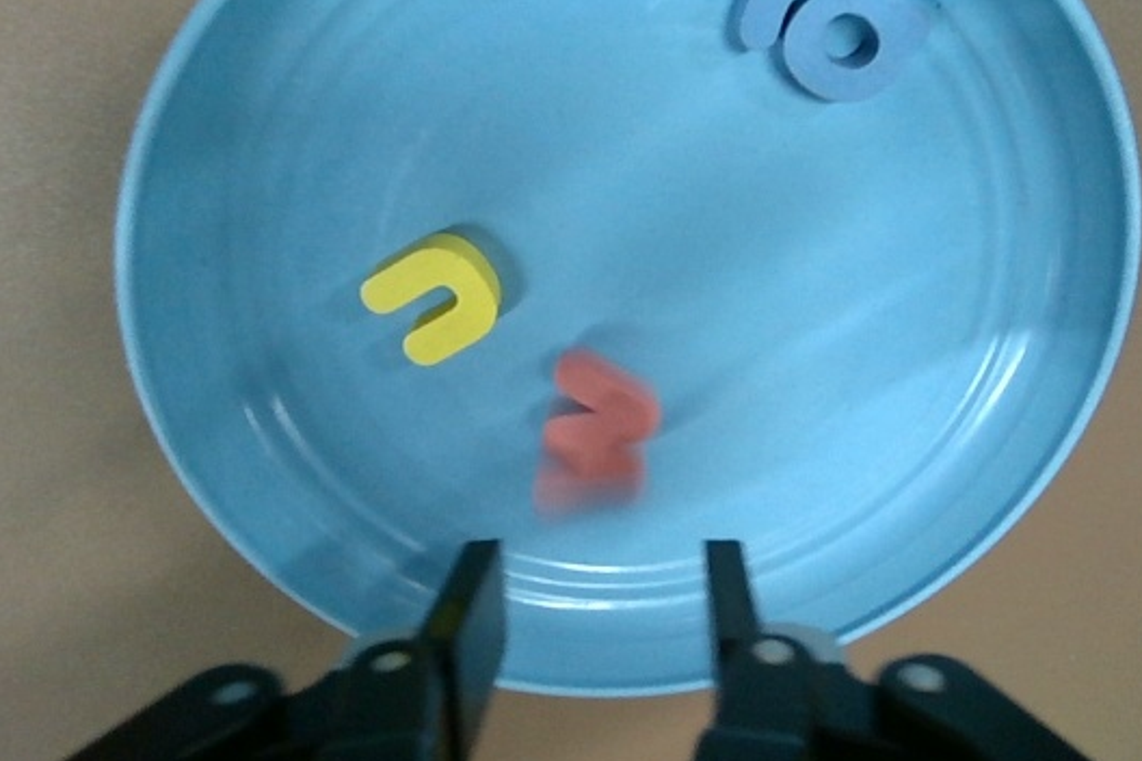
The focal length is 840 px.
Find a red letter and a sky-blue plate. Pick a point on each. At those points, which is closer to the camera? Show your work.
Red letter: pixel (595, 429), depth ~ 19.4 cm
Sky-blue plate: pixel (288, 76), depth ~ 14.7 cm
Comparison: 14.7 < 19.4
Closer to the camera: sky-blue plate
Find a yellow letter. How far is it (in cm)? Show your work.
Pixel: (472, 286)
Edges: (404, 254), (474, 342)
Apparent size = sqrt((474 - 404)**2 + (342 - 254)**2) = 112 px
Physical size ~ 2.3 cm
Depth = focal length * physical size / apparent size = 840 * 2.3 / 112 = 17.2 cm
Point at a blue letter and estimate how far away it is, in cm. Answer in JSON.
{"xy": [833, 24], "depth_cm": 15.9}
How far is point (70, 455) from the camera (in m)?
0.188
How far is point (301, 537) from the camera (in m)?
0.182
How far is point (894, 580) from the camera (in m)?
0.205
